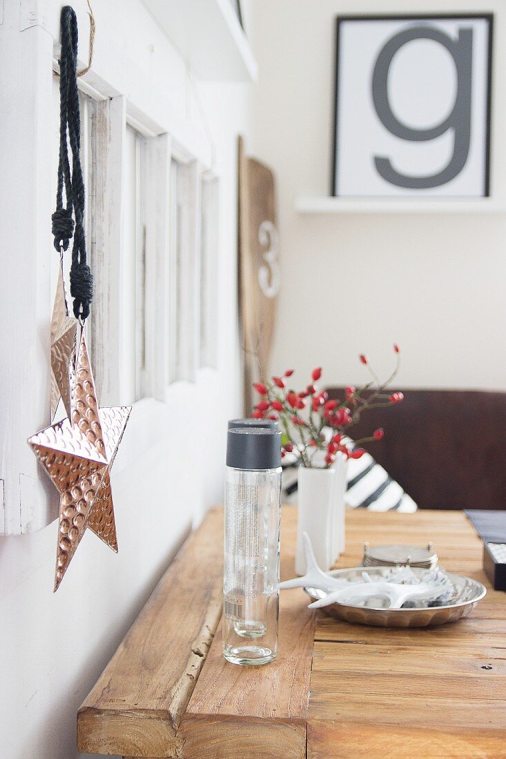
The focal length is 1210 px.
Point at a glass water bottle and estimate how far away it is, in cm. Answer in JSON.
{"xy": [250, 546], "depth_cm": 122.7}
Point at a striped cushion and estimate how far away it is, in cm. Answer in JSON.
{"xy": [360, 486], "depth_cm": 231.1}
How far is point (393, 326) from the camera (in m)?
2.92
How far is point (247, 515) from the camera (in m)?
1.22
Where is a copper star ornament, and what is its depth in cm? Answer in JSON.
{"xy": [83, 463], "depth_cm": 102.2}
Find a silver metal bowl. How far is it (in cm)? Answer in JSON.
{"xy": [402, 615], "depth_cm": 130.7}
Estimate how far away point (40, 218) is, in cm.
101.1
